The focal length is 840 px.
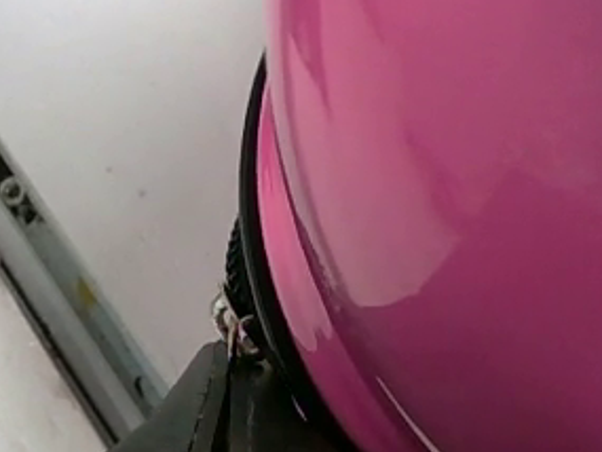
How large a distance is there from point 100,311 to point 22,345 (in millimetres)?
25

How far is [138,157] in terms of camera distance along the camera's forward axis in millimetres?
257

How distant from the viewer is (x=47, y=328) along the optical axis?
0.822 ft

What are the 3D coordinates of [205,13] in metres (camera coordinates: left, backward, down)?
(0.030, -0.267, -0.067)

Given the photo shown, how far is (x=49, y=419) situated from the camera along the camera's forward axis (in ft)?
0.788

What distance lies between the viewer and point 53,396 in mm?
242

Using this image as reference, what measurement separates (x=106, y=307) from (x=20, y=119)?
67mm

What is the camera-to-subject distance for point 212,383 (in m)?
0.123

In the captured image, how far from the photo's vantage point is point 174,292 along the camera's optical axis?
24.8 cm

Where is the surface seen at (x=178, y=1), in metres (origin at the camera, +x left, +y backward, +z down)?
(0.039, -0.268, -0.072)

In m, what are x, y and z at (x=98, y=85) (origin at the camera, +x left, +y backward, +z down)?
(0.064, -0.263, -0.044)

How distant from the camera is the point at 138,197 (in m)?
0.254

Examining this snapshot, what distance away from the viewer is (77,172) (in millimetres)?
256

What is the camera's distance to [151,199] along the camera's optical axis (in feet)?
0.833
